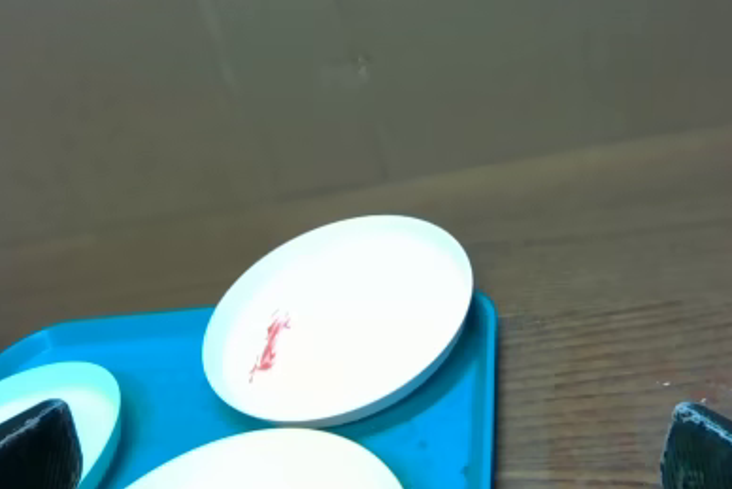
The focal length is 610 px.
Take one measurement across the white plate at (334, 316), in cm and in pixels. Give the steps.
Real span: about 18.1 cm
Edges: (211, 386), (466, 259)
Apparent span = sqrt((466 - 211)^2 + (386 - 259)^2) = 285 px
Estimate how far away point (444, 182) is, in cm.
60.9
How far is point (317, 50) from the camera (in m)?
0.609
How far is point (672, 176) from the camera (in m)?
0.496
